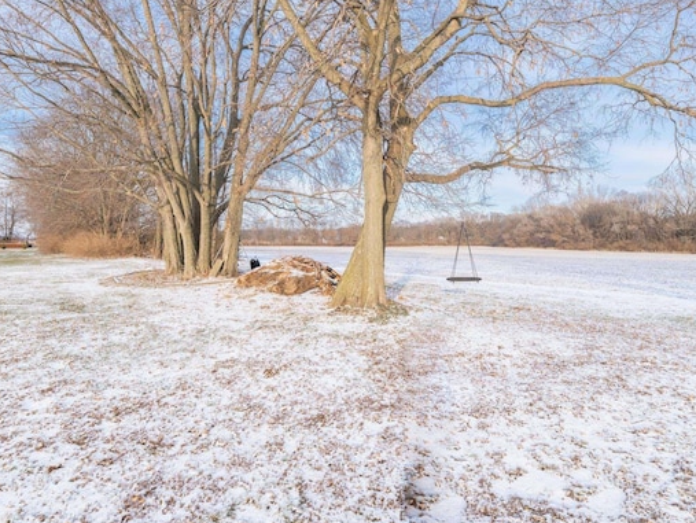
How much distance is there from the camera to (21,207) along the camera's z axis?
3610 cm

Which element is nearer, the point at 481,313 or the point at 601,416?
the point at 601,416

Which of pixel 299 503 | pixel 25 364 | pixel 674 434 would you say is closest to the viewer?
pixel 299 503

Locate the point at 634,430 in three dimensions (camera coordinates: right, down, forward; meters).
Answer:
(2.17, 1.27, 3.01)

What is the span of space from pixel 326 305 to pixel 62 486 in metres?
5.66

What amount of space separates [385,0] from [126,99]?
8.34 m

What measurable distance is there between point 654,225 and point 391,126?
48.4 metres

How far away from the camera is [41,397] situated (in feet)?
11.7

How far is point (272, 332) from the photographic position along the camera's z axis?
231 inches

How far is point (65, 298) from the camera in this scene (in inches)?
343

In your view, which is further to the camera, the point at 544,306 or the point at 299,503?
the point at 544,306

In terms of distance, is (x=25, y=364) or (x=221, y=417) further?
(x=25, y=364)

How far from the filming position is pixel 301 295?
29.5ft

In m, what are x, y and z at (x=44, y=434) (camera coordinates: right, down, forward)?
(-2.14, 1.21, 2.93)

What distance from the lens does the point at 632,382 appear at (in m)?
4.04

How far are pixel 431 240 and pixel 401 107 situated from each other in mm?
58110

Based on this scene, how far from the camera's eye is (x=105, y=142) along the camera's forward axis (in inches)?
455

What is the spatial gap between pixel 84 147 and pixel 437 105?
965 centimetres

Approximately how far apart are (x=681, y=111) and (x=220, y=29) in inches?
340

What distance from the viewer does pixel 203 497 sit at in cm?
225

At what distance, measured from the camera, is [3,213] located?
63.8 m

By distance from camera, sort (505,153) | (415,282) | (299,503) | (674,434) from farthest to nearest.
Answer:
(415,282)
(505,153)
(674,434)
(299,503)

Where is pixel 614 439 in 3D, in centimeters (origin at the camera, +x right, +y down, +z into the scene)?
(192, 128, 288)
